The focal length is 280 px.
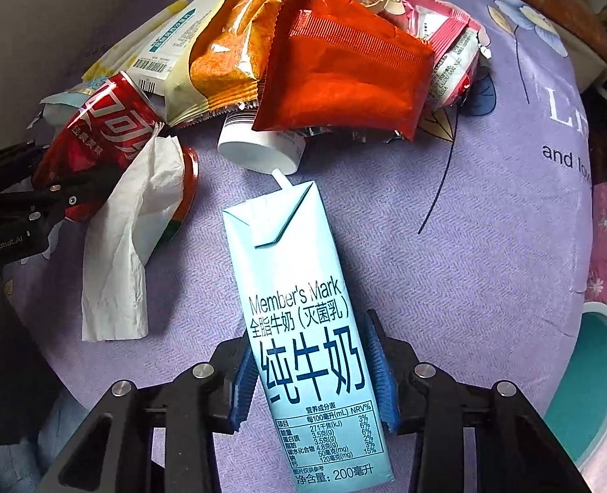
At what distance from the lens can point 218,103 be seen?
4.49 inches

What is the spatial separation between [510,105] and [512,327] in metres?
0.16

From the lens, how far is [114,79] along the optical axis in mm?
116

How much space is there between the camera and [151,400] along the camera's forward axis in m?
0.07

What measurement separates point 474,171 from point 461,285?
6.9 cm

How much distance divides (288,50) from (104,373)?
21.9 centimetres

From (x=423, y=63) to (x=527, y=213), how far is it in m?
0.11

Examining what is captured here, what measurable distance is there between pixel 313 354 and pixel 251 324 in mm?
23

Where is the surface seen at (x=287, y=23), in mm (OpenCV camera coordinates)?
(-8, -94, 91)

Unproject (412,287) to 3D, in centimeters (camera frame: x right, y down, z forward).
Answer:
(5.5, 2.1, 13.4)

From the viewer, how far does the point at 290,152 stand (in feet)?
0.41

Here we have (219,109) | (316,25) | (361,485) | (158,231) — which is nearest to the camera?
(361,485)

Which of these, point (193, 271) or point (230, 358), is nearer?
point (230, 358)

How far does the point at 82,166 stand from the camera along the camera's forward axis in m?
0.12

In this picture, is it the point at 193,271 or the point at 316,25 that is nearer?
the point at 316,25

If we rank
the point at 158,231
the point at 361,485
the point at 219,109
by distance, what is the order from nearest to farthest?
1. the point at 361,485
2. the point at 219,109
3. the point at 158,231

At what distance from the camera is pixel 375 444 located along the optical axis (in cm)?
7.5

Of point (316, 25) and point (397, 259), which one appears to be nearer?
point (316, 25)

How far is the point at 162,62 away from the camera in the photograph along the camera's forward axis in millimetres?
159

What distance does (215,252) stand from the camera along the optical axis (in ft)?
0.49

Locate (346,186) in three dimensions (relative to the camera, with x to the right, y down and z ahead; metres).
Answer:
(0.023, -0.032, 0.147)

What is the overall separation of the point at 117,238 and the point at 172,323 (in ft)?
0.19

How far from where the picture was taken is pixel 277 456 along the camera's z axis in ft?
0.41
